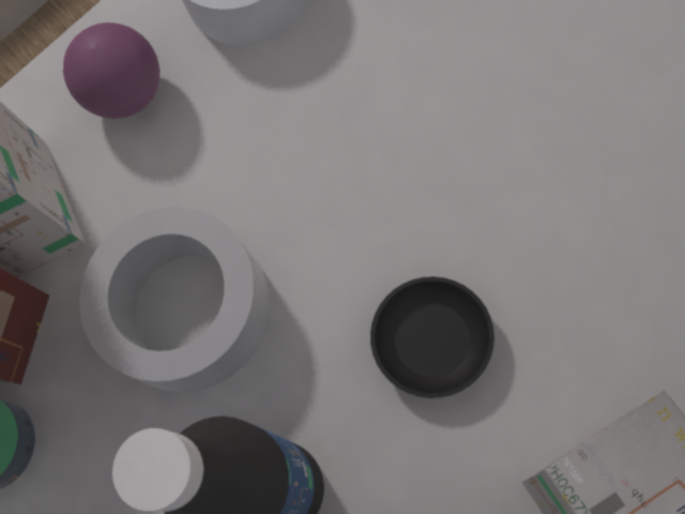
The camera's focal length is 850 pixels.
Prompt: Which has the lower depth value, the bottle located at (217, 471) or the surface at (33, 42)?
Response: Pretty sure it's the bottle located at (217, 471).

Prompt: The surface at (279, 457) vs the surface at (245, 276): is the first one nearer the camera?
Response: Yes

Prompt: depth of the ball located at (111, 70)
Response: Depth: 0.571 meters.

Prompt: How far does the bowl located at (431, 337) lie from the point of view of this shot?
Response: Somewhere near 0.547 meters.

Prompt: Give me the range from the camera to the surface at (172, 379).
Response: Depth: 0.516 meters.

